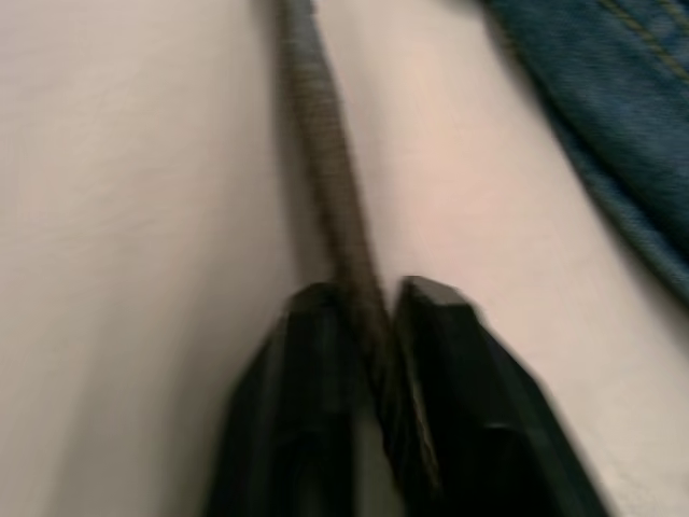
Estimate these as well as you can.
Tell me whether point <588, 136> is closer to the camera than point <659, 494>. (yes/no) no
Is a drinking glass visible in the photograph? No
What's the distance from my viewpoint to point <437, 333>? 0.070 meters
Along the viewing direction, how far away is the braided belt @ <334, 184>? 0.097 meters
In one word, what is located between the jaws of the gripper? Strap
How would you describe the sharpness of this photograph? Blurry
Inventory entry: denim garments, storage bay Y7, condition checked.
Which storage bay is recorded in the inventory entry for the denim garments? Y7
